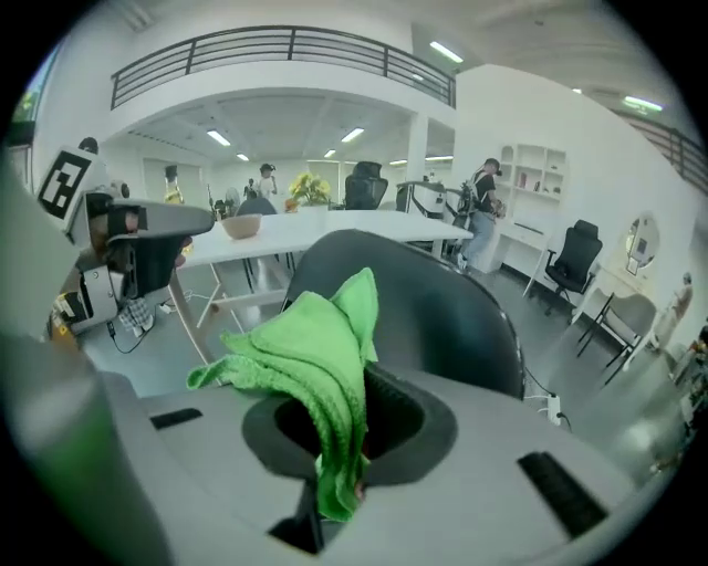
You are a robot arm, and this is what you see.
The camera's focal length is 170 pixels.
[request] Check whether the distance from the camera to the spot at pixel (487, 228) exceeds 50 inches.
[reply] Yes
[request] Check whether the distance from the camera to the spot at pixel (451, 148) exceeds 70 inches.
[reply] Yes
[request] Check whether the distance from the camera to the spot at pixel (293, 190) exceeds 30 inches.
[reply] No
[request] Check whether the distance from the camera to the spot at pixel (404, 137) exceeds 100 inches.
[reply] Yes
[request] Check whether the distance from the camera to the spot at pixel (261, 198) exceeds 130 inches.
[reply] No
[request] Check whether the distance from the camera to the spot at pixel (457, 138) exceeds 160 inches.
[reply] No
